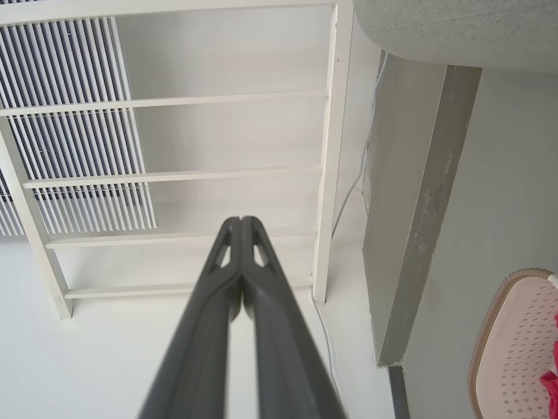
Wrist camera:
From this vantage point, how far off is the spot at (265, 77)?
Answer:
The spot at (265, 77) appears at a camera distance of 37.4 inches.
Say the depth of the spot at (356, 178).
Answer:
Relative to the camera, the spot at (356, 178) sits at a depth of 43.8 inches.
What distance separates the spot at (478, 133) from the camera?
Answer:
Judging by eye, the spot at (478, 133) is 26.0 inches from the camera.
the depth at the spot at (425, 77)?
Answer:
Along the camera's viewing axis, the spot at (425, 77) is 27.3 inches out.
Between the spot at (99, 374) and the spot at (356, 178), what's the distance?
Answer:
Between the spot at (99, 374) and the spot at (356, 178), the distance is 40.9 inches.
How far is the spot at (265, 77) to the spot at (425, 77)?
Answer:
The estimated distance from the spot at (425, 77) to the spot at (265, 77) is 17.6 inches.
